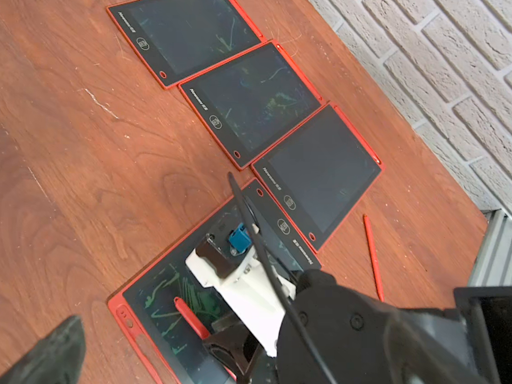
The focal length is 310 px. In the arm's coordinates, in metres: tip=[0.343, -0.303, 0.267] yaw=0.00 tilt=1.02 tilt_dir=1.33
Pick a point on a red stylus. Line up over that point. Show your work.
Red stylus: pixel (367, 224)
Going straight down, the gripper lands at: (145, 327)
Offset right in the picture ≈ 0.302 m
Offset up in the picture ≈ 0.123 m
Picture right, in the arm's axes = (cos(yaw), sin(yaw)) = (cos(0.00), sin(0.00)) = (1.000, 0.000)
Picture up, in the arm's axes = (-sin(yaw), cos(yaw)) = (0.000, 1.000)
Move = offset right * picture right + offset up * picture up = 0.302 * (1.000, 0.000) + 0.123 * (0.000, 1.000) = (0.302, 0.123) m
New position = tip + move = (0.343, -0.303) + (0.302, 0.123) = (0.645, -0.180) m
Distance to move = sqrt(0.302^2 + 0.123^2) = 0.326 m
Lined up to begin with (within 0.02 m)? 0.326 >= 0.02, so no
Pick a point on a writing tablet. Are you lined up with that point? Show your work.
Writing tablet: pixel (185, 29)
Going straight down, the gripper lands at: (145, 327)
Offset right in the picture ≈ 0.005 m
Offset up in the picture ≈ 0.371 m
Picture right, in the arm's axes = (cos(yaw), sin(yaw)) = (cos(0.00), sin(0.00)) = (1.000, 0.000)
Picture up, in the arm's axes = (-sin(yaw), cos(yaw)) = (0.000, 1.000)
Move = offset right * picture right + offset up * picture up = 0.005 * (1.000, 0.000) + 0.371 * (0.000, 1.000) = (0.005, 0.371) m
New position = tip + move = (0.343, -0.303) + (0.005, 0.371) = (0.348, 0.068) m
Distance to move = sqrt(0.005^2 + 0.371^2) = 0.371 m
Lined up (within 0.02 m)? 0.371 >= 0.02, so no
